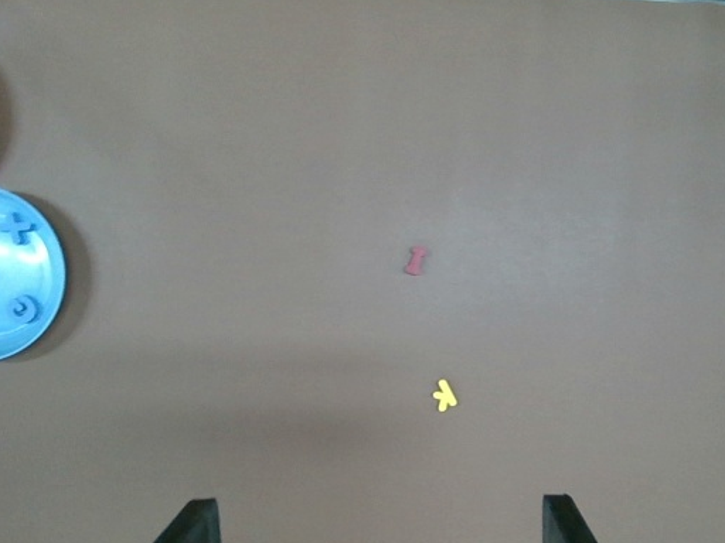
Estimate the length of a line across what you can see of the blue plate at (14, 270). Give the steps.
Physical span ≈ 17.7 cm
Edges: (14, 195), (14, 354)
Span in pixels = 354 - 195 = 159 px
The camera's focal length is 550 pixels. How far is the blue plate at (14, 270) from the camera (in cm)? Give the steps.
Depth = focal length · physical span / span in pixels = 550 · 17.7 / 159 = 61.2 cm
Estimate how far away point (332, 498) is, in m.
0.64
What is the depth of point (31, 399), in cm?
63.5
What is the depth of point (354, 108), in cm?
63.2
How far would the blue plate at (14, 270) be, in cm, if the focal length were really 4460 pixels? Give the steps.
Depth = focal length · physical span / span in pixels = 4460 · 17.7 / 159 = 496.5 cm
